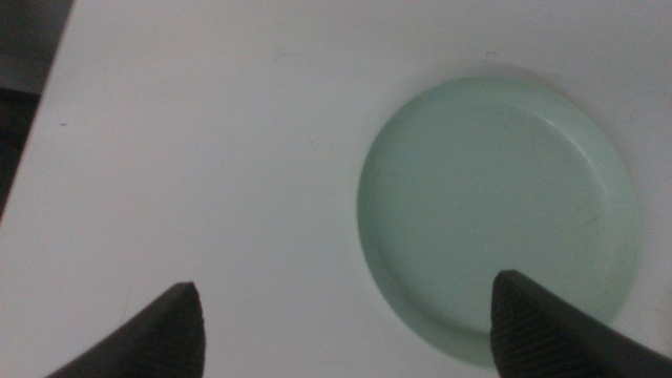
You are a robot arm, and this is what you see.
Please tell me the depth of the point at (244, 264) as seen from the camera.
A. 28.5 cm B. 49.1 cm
A. 28.5 cm
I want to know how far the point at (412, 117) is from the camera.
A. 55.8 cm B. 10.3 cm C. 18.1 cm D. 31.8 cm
D. 31.8 cm
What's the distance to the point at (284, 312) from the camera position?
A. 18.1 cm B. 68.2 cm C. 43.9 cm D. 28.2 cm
D. 28.2 cm
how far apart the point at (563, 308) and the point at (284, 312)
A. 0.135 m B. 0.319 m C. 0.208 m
C. 0.208 m
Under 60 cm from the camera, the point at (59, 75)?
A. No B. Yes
B. Yes
